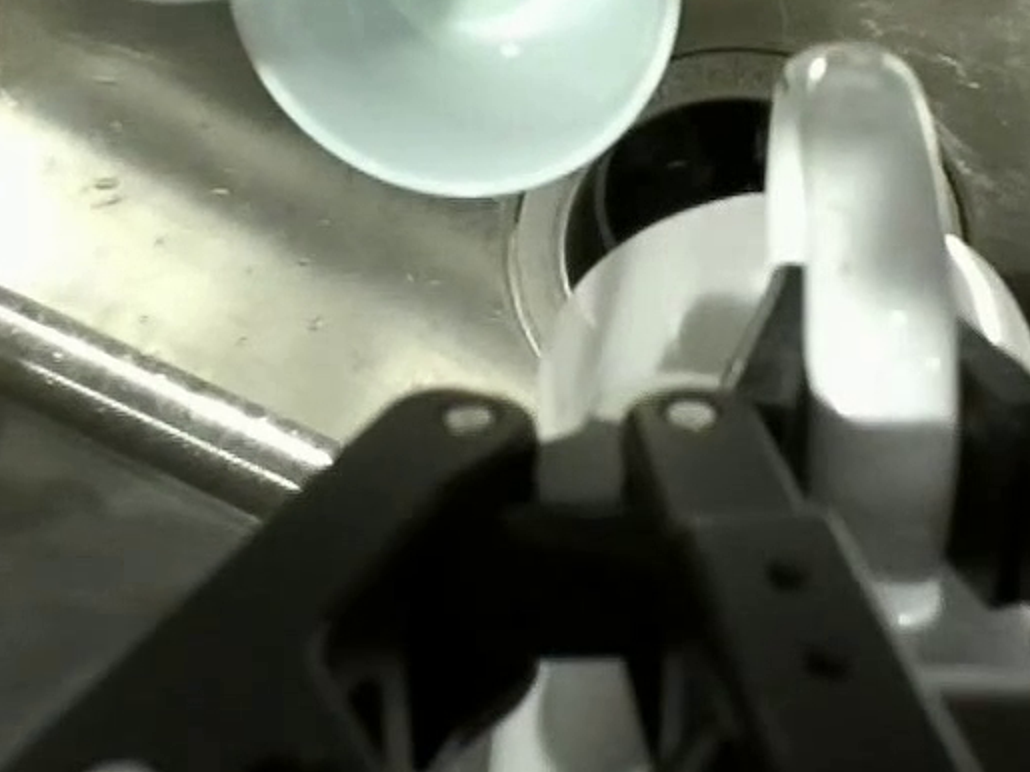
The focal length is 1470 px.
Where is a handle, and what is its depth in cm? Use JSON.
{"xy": [873, 275], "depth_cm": 14.6}
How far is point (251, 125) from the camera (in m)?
0.375
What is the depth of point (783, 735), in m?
0.080
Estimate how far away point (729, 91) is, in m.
0.354
